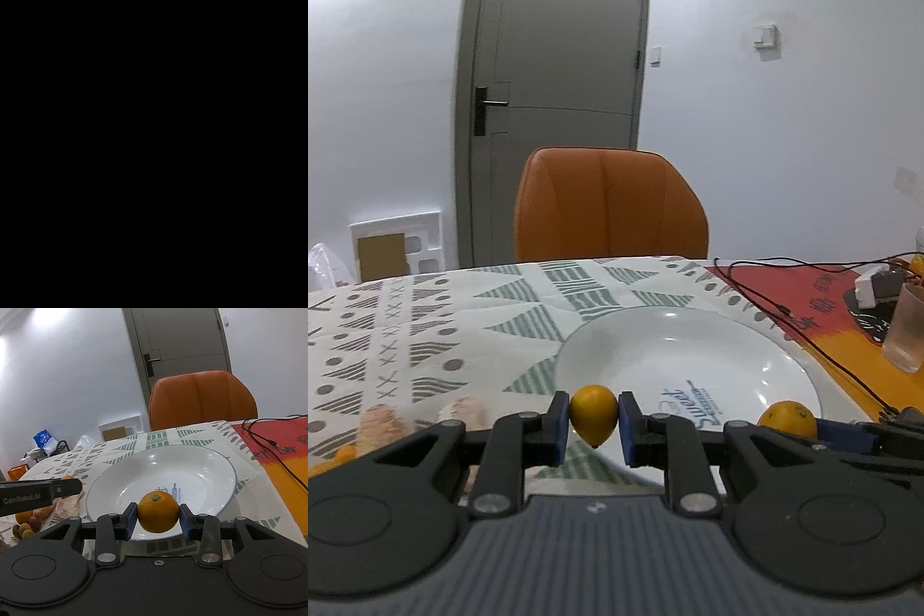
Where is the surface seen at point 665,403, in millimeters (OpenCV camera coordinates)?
(39, 75, 268)

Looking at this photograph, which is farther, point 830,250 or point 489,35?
point 489,35

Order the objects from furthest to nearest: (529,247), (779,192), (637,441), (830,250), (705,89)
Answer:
(705,89), (779,192), (830,250), (529,247), (637,441)

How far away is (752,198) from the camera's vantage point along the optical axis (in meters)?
1.042

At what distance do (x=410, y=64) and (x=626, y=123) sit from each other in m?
1.072

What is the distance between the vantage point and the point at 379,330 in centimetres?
30.7

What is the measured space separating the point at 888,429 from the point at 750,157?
41.95 inches

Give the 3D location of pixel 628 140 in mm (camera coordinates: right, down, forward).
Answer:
(69, -839, 1629)

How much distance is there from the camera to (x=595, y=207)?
29.81 inches

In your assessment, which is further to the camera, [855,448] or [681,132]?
[681,132]

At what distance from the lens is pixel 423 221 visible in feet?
4.574

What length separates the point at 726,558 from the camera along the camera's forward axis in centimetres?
4.3

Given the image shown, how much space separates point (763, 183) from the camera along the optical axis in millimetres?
981

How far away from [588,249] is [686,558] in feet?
2.393

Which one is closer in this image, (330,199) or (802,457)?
(802,457)

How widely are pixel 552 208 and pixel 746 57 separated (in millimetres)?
879

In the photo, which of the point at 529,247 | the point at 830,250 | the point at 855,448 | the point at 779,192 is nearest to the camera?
the point at 855,448

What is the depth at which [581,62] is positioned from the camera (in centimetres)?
135.1

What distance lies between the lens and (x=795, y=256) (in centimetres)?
91.7

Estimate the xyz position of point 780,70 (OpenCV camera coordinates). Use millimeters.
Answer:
(501, -706, 785)

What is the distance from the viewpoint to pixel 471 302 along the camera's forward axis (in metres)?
0.376

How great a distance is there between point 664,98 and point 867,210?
41.78 inches

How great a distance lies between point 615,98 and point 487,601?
1.806 meters
